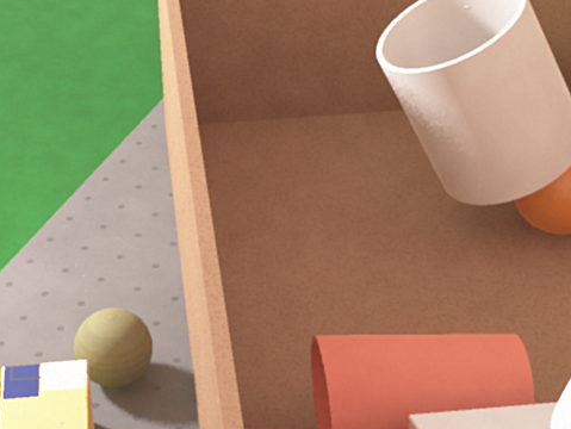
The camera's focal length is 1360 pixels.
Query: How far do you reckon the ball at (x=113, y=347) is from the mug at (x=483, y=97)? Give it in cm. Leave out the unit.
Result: 24.7
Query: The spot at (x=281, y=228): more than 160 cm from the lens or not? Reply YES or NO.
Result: NO
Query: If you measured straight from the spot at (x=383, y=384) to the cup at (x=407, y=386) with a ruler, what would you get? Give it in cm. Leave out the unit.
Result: 1.2
